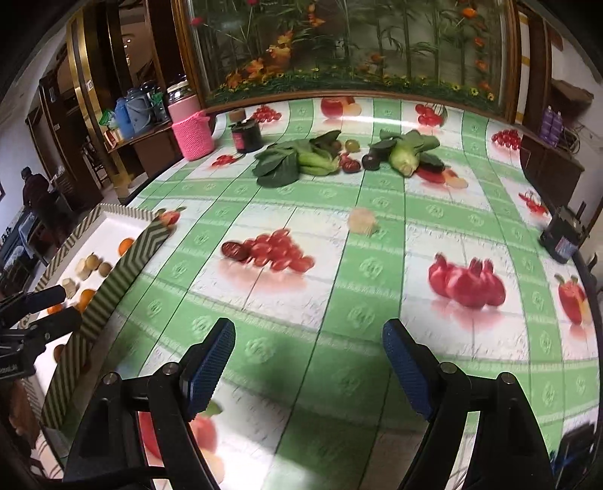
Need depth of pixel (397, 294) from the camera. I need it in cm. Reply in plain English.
From the viewpoint of this photo, pixel (397, 294) is 18 centimeters away.

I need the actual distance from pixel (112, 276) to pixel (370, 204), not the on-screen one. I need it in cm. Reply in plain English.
Going straight from pixel (112, 276) to pixel (370, 204) covers 31 centimeters.

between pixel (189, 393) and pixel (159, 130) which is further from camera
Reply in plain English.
As for pixel (189, 393) and pixel (159, 130), the farther away is pixel (159, 130).

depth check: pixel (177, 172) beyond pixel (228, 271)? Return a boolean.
True

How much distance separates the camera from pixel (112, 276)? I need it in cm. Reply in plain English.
Seen from the camera, pixel (112, 276) lies at a depth of 19 centimeters.

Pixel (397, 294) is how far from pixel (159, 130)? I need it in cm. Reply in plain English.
Taking depth into account, pixel (159, 130) and pixel (397, 294) are 159 centimeters apart.

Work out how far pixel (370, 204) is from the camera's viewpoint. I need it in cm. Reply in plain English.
From the lens, pixel (370, 204) is about 26 centimeters away.

